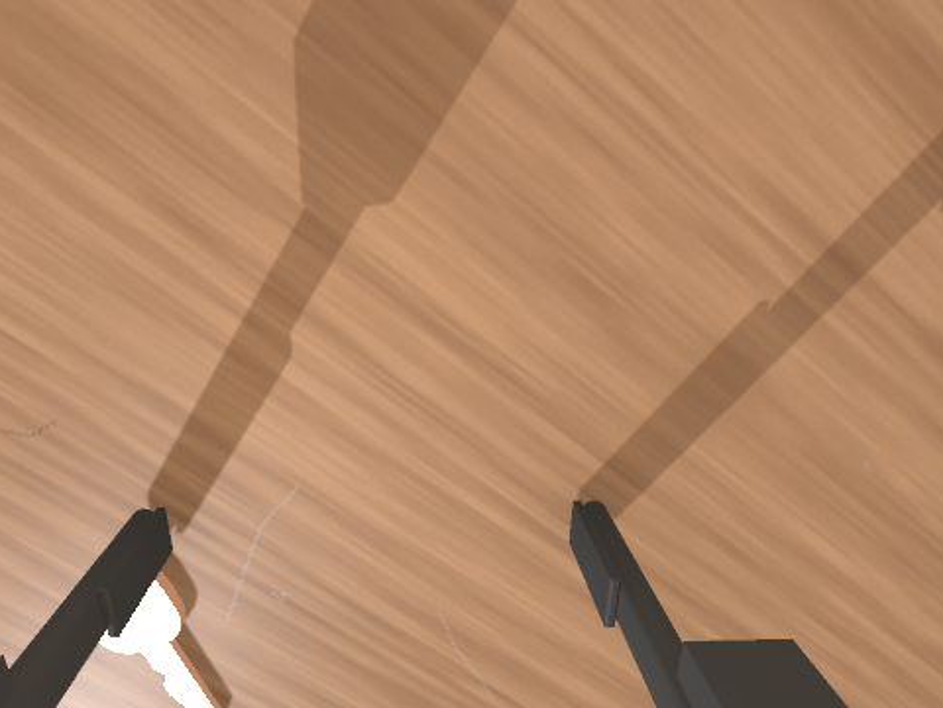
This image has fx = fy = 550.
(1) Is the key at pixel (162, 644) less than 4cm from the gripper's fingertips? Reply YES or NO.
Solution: NO
